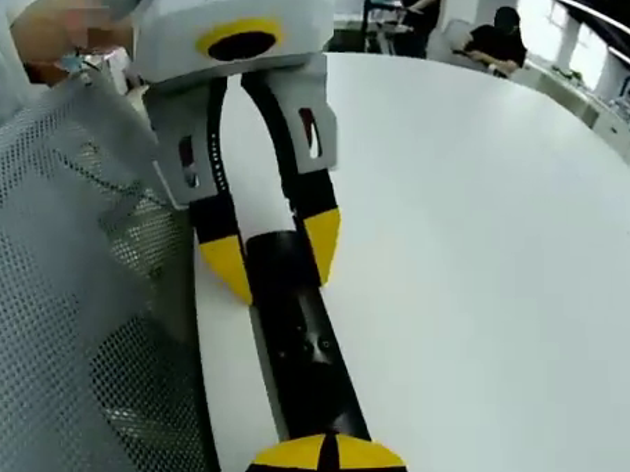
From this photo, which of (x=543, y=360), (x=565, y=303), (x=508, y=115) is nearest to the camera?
(x=543, y=360)

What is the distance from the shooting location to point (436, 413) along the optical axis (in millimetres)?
133

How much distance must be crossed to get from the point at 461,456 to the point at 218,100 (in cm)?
23.9

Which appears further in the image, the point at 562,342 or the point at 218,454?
the point at 562,342

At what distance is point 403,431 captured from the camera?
0.127 meters

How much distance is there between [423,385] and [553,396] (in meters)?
0.107

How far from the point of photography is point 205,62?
10.2cm

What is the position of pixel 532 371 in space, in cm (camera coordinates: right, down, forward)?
(15.1, 8.5, 14.3)

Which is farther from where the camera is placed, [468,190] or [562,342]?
[468,190]

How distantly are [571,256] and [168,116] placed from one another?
0.355 metres

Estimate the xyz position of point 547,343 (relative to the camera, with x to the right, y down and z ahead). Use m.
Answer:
(0.176, 0.071, 0.156)

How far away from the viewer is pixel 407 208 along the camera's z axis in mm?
244

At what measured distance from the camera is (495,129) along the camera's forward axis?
0.393m

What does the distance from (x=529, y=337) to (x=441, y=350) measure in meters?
0.078

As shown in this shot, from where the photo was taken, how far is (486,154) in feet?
1.072

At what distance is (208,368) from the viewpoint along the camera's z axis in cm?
15.2

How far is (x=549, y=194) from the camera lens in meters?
0.284

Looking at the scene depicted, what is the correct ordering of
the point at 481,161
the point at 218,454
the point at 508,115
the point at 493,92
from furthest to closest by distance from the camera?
1. the point at 493,92
2. the point at 508,115
3. the point at 481,161
4. the point at 218,454

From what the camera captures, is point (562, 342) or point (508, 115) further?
point (508, 115)

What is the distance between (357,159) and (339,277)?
0.481 feet

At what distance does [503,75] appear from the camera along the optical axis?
1571 millimetres

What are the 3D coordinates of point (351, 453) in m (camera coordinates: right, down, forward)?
(0.012, 0.072, 0.078)

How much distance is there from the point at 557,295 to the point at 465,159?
18.9 centimetres
